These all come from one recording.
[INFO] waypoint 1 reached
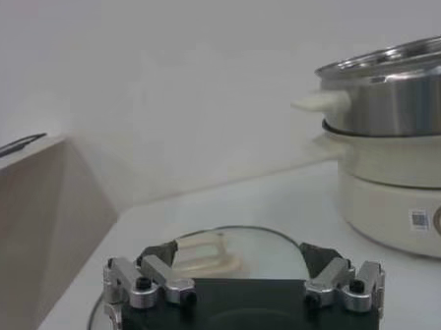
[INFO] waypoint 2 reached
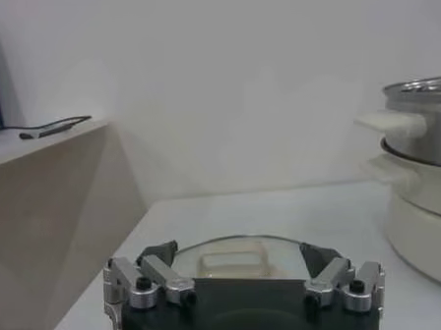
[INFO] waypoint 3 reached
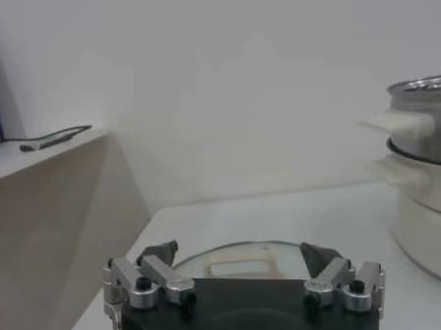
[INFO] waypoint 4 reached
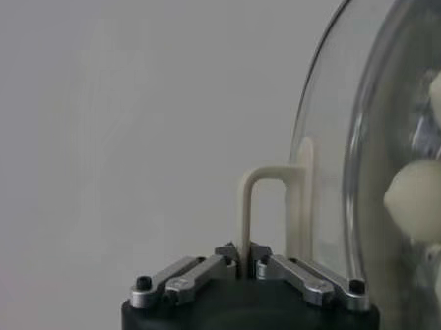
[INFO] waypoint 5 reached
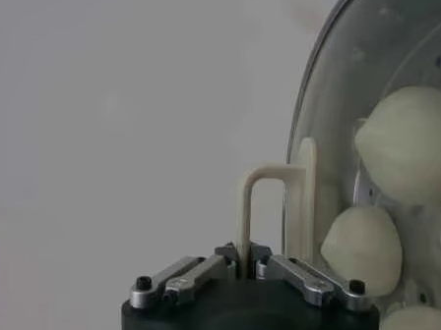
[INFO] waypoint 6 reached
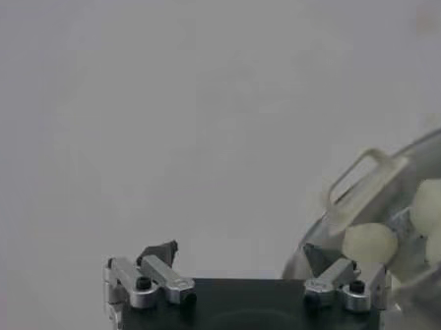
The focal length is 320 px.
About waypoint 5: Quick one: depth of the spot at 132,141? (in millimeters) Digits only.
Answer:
511
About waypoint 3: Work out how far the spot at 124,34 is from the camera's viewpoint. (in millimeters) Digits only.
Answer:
679
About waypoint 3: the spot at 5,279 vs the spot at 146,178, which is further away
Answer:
spot at 5,279
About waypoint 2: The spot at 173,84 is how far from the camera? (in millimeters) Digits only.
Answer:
700
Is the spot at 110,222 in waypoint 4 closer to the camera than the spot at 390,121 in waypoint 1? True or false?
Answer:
False.
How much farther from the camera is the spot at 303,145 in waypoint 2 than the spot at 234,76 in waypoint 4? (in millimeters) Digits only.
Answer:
149
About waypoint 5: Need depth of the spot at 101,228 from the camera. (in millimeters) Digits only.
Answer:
497
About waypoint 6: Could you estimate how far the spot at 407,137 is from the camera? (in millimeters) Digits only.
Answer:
657
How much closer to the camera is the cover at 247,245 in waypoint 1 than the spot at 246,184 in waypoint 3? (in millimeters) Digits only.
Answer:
238
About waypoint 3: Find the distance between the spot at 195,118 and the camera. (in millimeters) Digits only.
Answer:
704
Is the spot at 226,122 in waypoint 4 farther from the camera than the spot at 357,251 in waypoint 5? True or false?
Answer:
True.
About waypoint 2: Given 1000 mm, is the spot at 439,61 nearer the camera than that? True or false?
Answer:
True.
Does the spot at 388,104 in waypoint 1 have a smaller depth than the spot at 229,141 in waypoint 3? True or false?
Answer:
True.
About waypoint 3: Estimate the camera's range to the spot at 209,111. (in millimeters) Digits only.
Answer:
697
